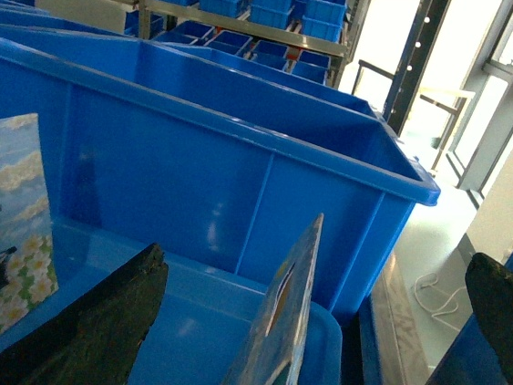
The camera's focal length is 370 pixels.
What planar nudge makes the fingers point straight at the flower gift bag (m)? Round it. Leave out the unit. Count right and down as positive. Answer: [-0.21, +0.13]
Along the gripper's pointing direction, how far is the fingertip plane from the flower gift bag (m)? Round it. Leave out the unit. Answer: 0.12
